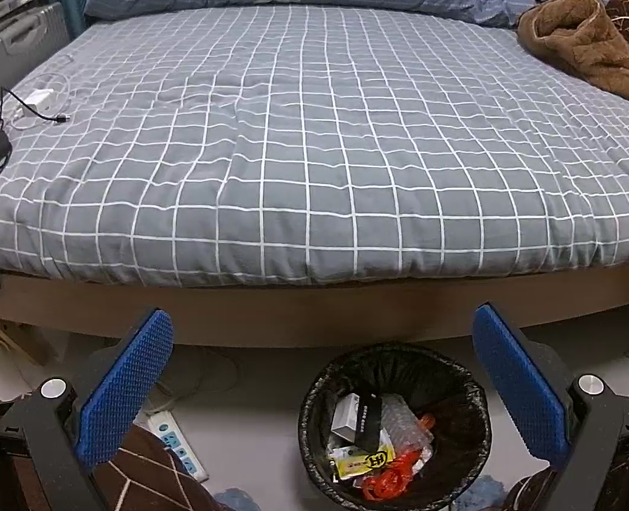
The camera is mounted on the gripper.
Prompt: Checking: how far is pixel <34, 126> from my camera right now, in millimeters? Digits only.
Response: 472

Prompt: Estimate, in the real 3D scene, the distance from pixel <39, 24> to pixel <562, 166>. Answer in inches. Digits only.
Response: 50.3

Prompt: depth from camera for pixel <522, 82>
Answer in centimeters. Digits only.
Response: 63.8

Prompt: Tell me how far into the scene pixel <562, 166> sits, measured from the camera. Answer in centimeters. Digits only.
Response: 45.2

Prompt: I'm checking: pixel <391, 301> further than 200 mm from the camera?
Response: Yes

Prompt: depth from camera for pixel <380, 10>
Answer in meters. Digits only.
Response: 0.947

